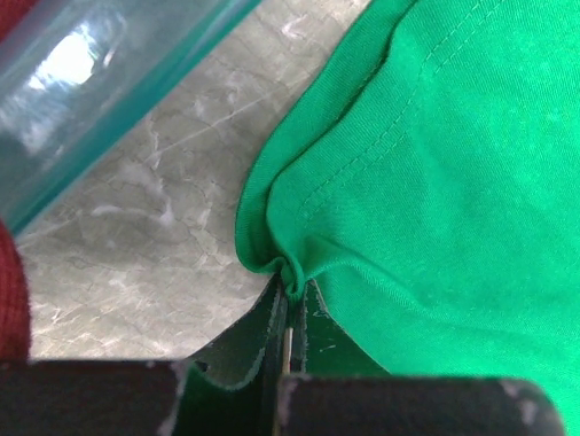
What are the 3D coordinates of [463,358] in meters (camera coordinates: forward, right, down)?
(0.191, 0.077, 0.062)

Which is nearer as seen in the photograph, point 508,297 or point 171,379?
point 171,379

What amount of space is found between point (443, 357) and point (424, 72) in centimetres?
11.9

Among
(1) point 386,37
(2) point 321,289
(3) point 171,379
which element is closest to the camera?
(3) point 171,379

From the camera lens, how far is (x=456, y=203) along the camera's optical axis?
0.161m

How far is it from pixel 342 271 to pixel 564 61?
10.3 cm

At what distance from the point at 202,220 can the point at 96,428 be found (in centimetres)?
12.1

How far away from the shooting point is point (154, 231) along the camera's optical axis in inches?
5.89

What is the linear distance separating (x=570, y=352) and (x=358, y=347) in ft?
0.555

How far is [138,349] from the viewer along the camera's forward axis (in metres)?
0.170

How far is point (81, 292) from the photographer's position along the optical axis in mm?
156

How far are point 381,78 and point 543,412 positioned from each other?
12.0 cm

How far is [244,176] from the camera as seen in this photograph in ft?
0.478

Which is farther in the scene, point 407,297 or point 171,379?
point 407,297

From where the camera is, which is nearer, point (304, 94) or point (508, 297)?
point (304, 94)

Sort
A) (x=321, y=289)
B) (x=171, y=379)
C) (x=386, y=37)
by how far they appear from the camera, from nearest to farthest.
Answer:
1. (x=171, y=379)
2. (x=386, y=37)
3. (x=321, y=289)

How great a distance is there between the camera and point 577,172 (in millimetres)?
163

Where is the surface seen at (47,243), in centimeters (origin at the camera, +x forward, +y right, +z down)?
(14.6, -7.7, 0.8)

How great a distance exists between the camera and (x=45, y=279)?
0.498 ft

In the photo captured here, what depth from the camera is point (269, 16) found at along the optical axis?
126 millimetres

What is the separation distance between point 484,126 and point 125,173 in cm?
11.8

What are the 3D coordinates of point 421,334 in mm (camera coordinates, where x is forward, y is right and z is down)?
(181, 54, 48)

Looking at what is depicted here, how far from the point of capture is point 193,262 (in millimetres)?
157
